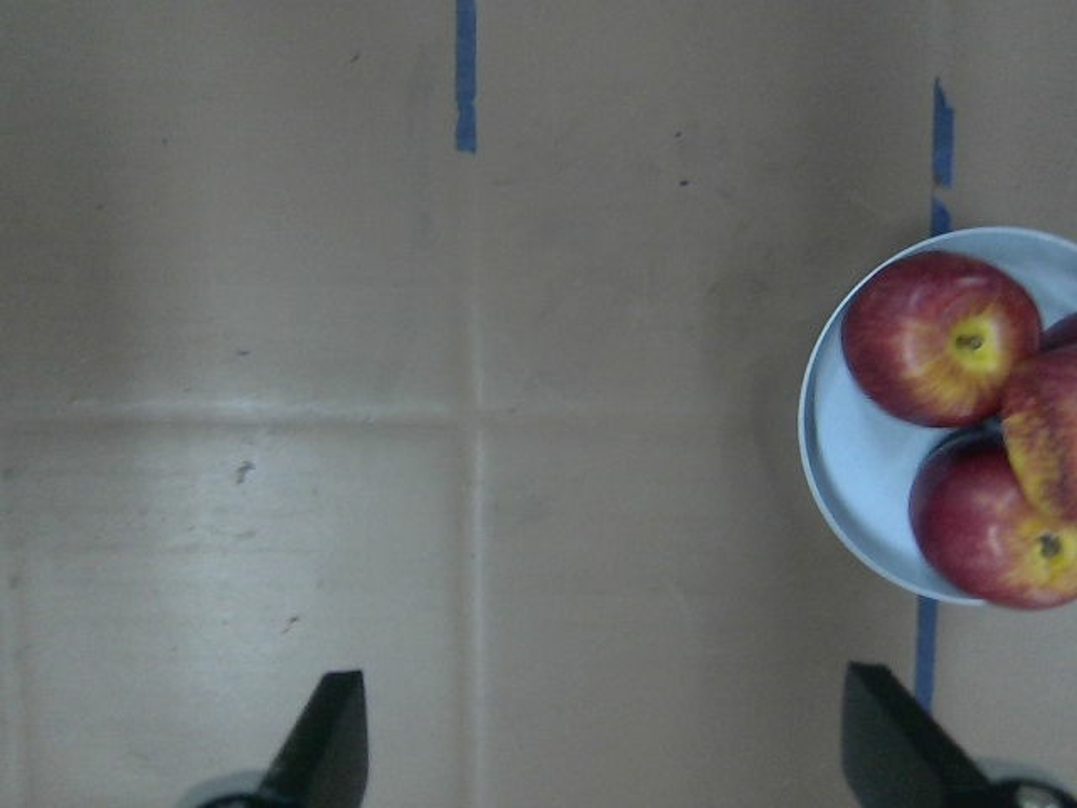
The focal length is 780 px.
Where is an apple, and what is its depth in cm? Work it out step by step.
Location: (936, 329)
Edges: (887, 411), (986, 263)
Apparent size = sqrt((986 - 887)^2 + (411 - 263)^2) = 178 px
True size ≈ 7.2 cm
Distance from the camera = focal length * true size / apparent size = 780 * 7.2 / 178 = 31.6 cm
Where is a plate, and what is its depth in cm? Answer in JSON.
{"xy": [862, 455], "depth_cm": 38.5}
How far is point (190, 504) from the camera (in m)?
0.405
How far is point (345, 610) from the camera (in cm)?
40.8
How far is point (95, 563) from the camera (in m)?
0.408
